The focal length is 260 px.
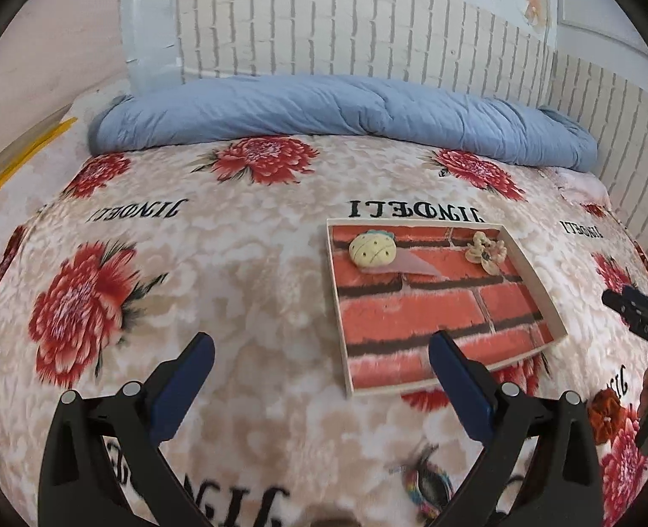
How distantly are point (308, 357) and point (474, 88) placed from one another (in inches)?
52.02

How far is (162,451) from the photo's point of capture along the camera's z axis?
169 mm

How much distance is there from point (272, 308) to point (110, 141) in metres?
0.855

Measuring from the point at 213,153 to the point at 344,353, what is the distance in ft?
1.967

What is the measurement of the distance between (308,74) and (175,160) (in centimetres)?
67.2

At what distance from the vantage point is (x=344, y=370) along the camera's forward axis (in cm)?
24.3

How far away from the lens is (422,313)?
30.1cm

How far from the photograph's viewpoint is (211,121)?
60.3 cm

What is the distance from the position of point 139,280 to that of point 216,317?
145 millimetres

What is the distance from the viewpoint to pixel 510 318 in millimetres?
298

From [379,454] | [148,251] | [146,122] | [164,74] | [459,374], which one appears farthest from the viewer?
[164,74]

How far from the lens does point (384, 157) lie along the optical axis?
1.963 feet

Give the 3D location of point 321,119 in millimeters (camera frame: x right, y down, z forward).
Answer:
(-5, -393, 639)

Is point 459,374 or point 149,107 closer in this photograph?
point 459,374

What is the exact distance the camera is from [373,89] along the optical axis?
0.662 m

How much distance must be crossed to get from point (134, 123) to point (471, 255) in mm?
957

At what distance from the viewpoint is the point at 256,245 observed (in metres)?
0.366

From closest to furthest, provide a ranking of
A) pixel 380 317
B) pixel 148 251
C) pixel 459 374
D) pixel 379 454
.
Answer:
pixel 459 374 < pixel 379 454 < pixel 380 317 < pixel 148 251

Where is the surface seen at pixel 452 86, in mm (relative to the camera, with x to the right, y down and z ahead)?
(591, -802, 886)

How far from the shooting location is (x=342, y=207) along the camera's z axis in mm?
441

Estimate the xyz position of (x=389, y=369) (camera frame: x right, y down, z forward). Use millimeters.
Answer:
(68, 110, 252)

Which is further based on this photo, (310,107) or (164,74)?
(164,74)

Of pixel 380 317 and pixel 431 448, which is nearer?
pixel 431 448
